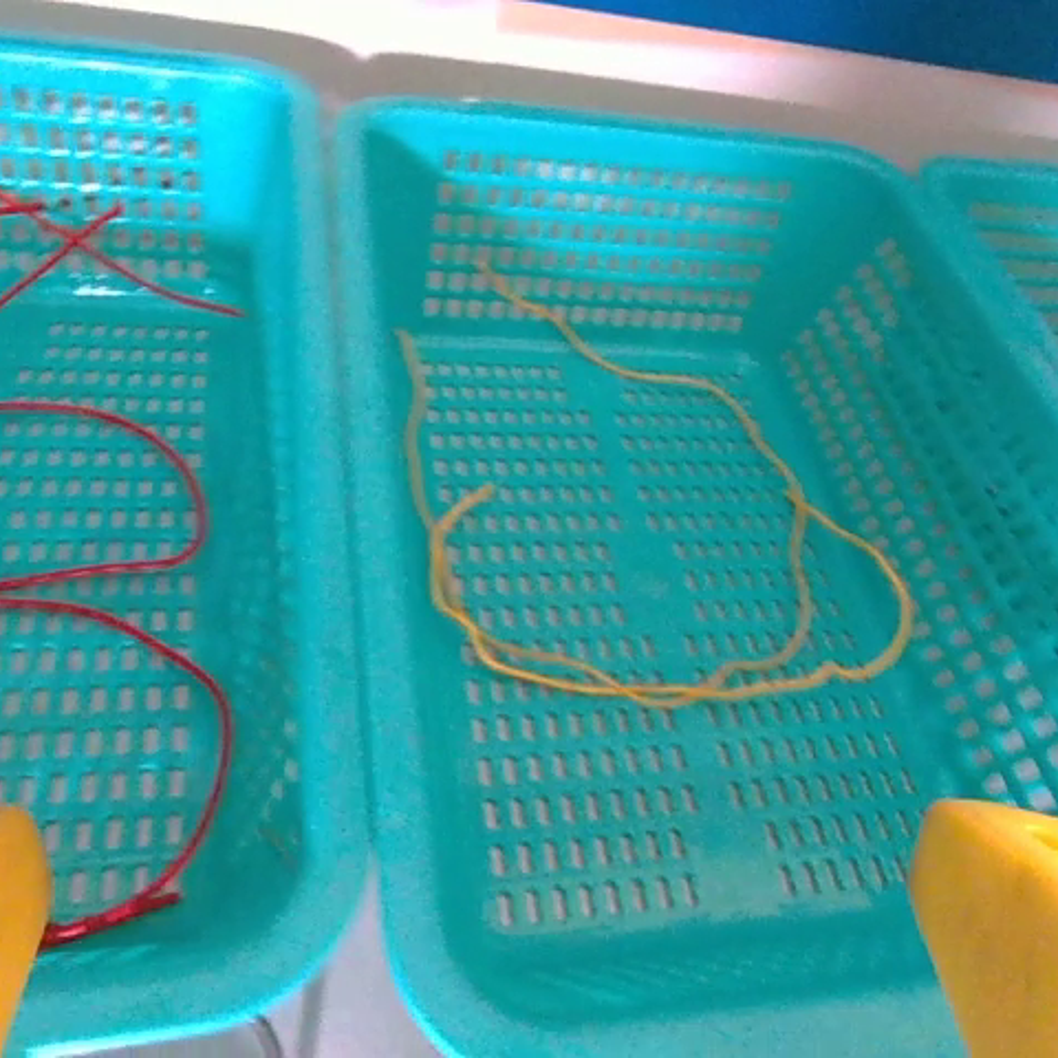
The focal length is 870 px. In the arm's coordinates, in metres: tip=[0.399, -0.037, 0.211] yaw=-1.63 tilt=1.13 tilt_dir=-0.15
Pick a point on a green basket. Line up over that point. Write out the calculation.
Green basket: at (620, 876)
Where the gripper would land: (388, 1005)
Offset right in the picture ≈ 0.085 m
Offset up in the picture ≈ 0.057 m
Picture right, in the arm's axes = (cos(yaw), sin(yaw)) = (cos(-1.63), sin(-1.63)) = (-0.059, -0.998)
Picture up, in the arm's axes = (-sin(yaw), cos(yaw)) = (0.998, -0.059)
Move = offset right * picture right + offset up * picture up = 0.085 * (-0.059, -0.998) + 0.057 * (0.998, -0.059) = (0.052, -0.088) m
Target = tip + move = (0.399, -0.037) + (0.052, -0.088) = (0.451, -0.125) m
Distance to move = sqrt(0.052^2 + (-0.088)^2) = 0.102 m
Lined up already (within 0.02 m)? 0.102 >= 0.02, so no
